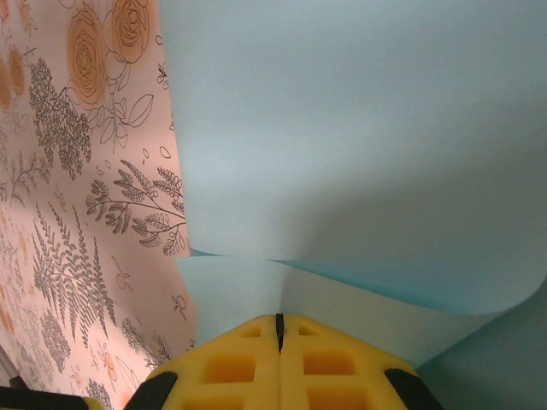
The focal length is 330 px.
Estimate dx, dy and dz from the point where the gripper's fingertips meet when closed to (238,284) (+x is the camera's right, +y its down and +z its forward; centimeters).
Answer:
(-1.3, -1.1, 1.2)

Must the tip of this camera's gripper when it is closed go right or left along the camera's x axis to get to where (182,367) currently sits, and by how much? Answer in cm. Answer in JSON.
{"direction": "left", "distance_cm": 1.9}

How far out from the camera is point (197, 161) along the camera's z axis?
0.108m

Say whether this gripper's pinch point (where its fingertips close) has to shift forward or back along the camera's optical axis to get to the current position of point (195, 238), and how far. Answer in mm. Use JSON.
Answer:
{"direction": "forward", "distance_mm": 23}

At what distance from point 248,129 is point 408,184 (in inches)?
1.78

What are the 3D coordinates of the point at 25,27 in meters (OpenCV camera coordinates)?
(-0.141, -0.100, 0.186)

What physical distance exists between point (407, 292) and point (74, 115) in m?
0.170

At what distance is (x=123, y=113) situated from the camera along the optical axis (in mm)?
133

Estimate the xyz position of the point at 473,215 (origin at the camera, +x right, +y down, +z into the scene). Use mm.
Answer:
(36, 2, 60)

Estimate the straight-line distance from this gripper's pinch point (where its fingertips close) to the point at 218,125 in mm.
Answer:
62

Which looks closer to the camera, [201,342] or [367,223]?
[367,223]

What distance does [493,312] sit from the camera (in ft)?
0.201

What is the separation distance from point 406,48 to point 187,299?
109 mm

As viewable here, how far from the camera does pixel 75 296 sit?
0.216 metres

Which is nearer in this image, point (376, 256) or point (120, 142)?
point (376, 256)

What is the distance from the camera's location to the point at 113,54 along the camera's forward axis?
130 millimetres

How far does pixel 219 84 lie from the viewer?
0.313 feet

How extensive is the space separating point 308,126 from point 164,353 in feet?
0.405

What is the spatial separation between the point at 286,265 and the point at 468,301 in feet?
0.143

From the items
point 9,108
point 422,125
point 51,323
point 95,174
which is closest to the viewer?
point 422,125

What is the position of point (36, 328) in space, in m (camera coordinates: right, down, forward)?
(-0.224, 0.116, 0.309)

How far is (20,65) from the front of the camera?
0.667 feet

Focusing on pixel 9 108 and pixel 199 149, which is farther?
pixel 9 108

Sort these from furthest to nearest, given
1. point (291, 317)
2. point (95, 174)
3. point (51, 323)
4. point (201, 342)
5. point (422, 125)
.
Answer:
point (51, 323) → point (95, 174) → point (201, 342) → point (291, 317) → point (422, 125)

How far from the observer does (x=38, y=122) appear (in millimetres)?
201

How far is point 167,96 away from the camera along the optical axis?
0.367 ft

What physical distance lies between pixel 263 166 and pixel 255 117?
1.3cm
